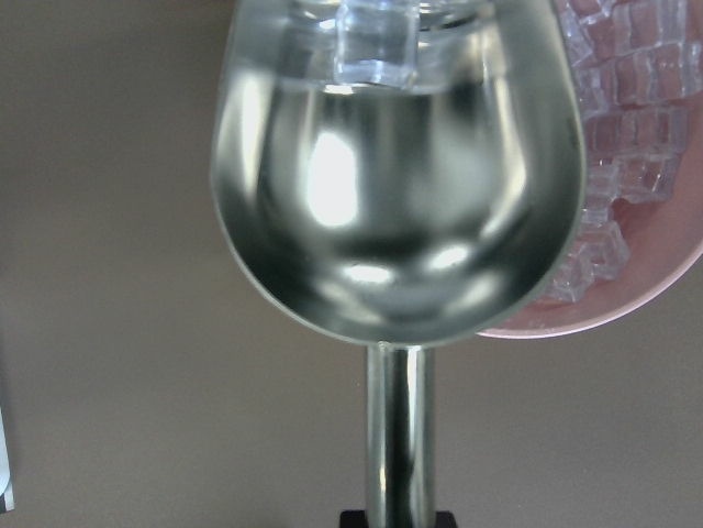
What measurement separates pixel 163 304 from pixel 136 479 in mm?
104

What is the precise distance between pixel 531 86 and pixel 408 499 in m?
0.113

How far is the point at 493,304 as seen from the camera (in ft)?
0.412

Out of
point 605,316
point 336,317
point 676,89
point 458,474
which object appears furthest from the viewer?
point 458,474

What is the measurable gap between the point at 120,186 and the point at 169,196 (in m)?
0.032

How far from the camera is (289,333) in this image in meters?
0.302

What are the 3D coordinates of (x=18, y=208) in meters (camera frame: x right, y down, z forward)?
(-0.207, -0.033, 0.314)

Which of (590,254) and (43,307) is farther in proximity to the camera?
(43,307)

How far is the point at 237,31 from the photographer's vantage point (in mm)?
142

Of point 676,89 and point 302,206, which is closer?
point 302,206

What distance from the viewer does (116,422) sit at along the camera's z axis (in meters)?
0.302

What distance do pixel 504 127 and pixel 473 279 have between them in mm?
43

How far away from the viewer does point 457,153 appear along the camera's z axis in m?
0.136

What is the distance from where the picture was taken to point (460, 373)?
0.297 m

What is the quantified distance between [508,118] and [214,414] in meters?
0.242

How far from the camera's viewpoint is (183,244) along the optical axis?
30.8 cm

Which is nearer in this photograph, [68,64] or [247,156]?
[247,156]

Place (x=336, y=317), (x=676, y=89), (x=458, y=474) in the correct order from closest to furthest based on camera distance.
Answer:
1. (x=336, y=317)
2. (x=676, y=89)
3. (x=458, y=474)

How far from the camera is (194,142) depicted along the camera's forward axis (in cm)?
31.2

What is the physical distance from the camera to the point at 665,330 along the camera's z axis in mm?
294

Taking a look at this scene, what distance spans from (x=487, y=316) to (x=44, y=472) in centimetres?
30.2

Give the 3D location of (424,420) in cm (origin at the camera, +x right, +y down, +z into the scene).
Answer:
(1.8, 4.0, 12.8)

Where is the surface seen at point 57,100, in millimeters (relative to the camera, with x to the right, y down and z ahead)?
(-185, -101, 317)
